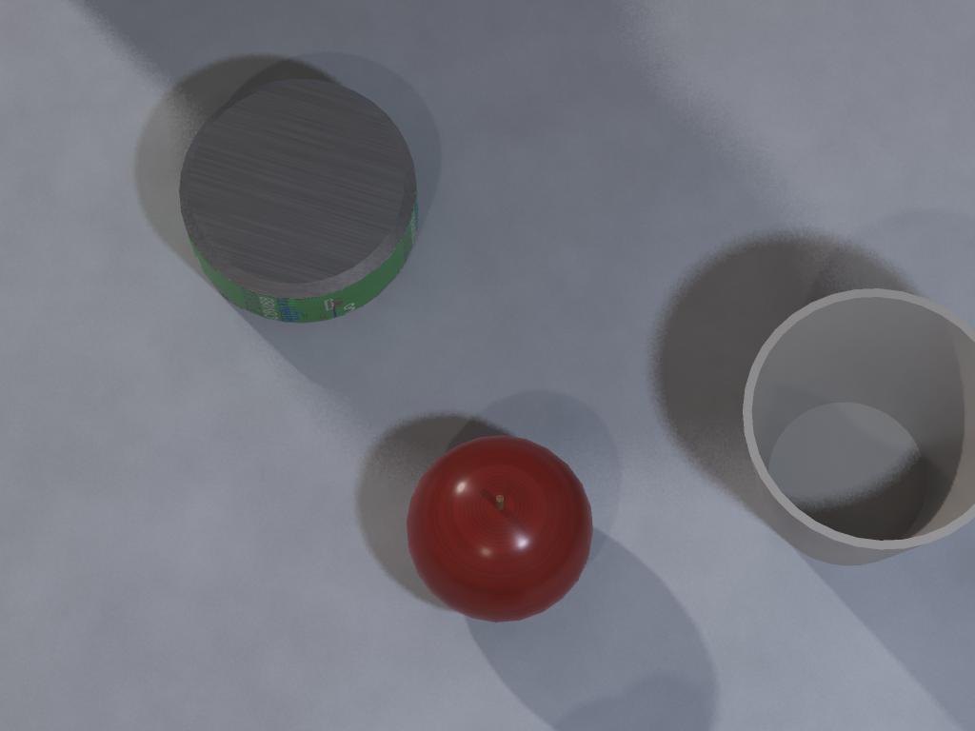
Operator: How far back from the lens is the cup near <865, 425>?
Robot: 86.2 centimeters.
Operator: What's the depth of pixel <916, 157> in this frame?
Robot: 89.9 centimeters.
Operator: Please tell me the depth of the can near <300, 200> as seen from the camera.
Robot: 85.7 centimeters.
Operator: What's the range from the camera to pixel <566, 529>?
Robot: 80.2 centimeters.
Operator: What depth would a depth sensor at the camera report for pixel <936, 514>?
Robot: 82.4 centimeters.
